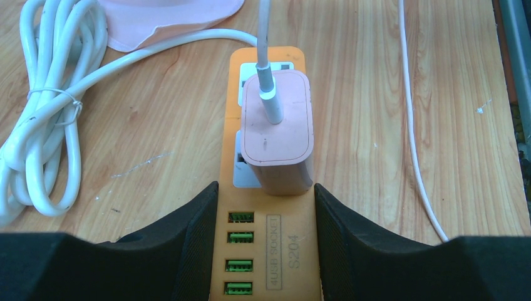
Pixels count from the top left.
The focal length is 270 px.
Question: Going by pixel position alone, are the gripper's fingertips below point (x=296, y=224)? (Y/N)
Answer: N

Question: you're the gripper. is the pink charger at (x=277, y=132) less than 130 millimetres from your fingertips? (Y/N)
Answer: Y

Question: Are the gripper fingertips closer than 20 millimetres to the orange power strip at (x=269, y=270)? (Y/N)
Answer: N

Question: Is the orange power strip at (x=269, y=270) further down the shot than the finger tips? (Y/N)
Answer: Y

